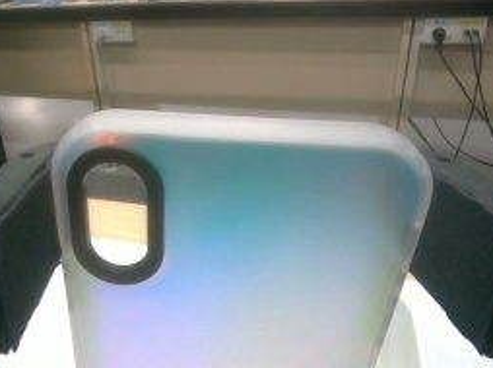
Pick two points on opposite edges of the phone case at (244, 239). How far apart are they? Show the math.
Actual span ~ 6.9 cm
Endpoints: (59, 239), (418, 239)
Span in the image = 418 - 59 = 359 px
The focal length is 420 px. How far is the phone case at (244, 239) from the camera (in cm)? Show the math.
Distance from the camera = focal length * actual span / span in the image = 420 * 6.9 / 359 = 8.1 cm
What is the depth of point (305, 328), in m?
0.089
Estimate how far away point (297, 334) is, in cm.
8.9
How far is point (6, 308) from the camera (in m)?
0.074
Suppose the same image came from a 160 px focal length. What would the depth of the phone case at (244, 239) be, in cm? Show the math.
Distance from the camera = focal length * actual span / span in the image = 160 * 6.9 / 359 = 3.1 cm
